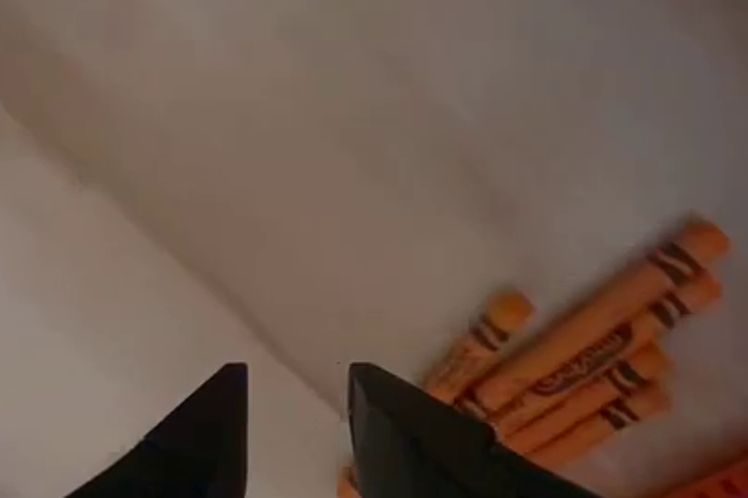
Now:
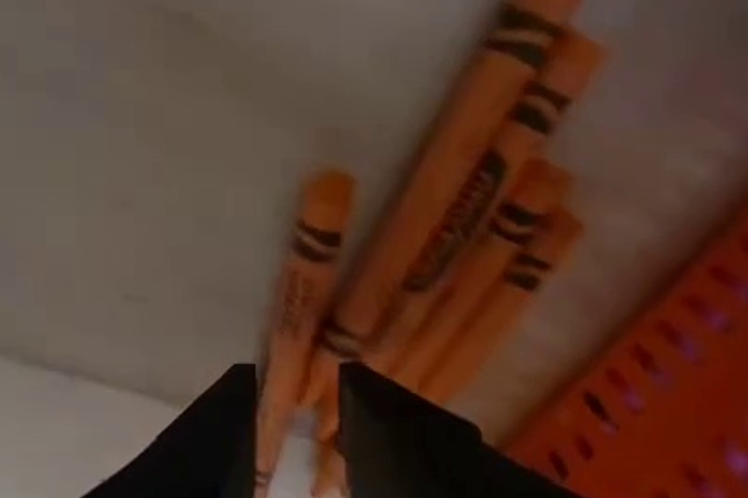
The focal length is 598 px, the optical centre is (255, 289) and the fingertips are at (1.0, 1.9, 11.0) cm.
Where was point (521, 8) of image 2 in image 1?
[679, 246]
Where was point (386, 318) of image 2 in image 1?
[511, 406]
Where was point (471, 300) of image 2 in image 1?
[572, 418]
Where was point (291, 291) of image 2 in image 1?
[458, 361]
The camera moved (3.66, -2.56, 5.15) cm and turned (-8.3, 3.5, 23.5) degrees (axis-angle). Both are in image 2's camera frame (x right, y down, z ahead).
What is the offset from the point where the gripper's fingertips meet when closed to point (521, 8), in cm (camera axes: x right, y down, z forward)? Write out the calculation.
In image 1: (679, 246)
Lens distortion: too large to triangulate
Estimated depth: about 9.1 cm
Right of the camera = (x - centre x) * depth / focal length = (521 - 255) * 9.1 / 598 = 4.0 cm
Down from the camera = (y - centre y) * depth / focal length = (8 - 289) * 9.1 / 598 = -4.3 cm
Offset = (right, down, depth) - fingertips = (4.0, -4.3, 9.1) - (1.0, 1.9, 11.0) = (3.0, -6.2, -1.9) cm
If I closed now, would that point be between the fingertips? no
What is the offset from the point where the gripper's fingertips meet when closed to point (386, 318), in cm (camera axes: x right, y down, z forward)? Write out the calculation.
In image 1: (511, 406)
Lens distortion: small
With the camera's turn undone = (511, 406) rotated by (8.3, -3.5, -23.5) degrees = (476, 218)
Shift in y = 218 - 318 = -100 px
Pixels from centre = 218 - 289 = -71 px
Depth = (focal length * move down - pixels from centre * move ahead) / shift = (598 * (-2.56) - (-71) * 5.15) / (-100) = (-1530.88 - (-365.65)) / (-100) = -1165.23 / (-100) = 11.7 cm
Right of the camera = (x - centre x) * depth / focal length = (386 - 255) * 11.7 / 598 = 2.6 cm
Down from the camera = (y - centre y) * depth / focal length = (318 - 289) * 11.7 / 598 = 0.6 cm
Offset = (right, down, depth) - fingertips = (2.6, 0.6, 11.7) - (1.0, 1.9, 11.0) = (1.6, -1.3, 0.7) cm
If I closed now, would that point be between the fingertips? maybe
